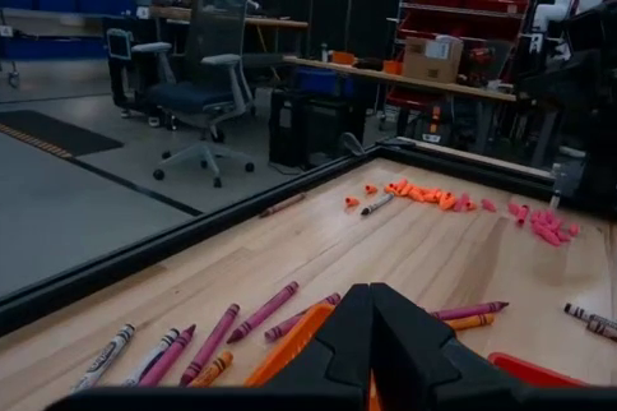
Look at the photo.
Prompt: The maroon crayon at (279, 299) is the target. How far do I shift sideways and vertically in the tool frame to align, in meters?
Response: 0.06 meters left, then 0.12 meters down

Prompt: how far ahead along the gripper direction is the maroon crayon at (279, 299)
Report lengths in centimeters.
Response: 22 centimeters

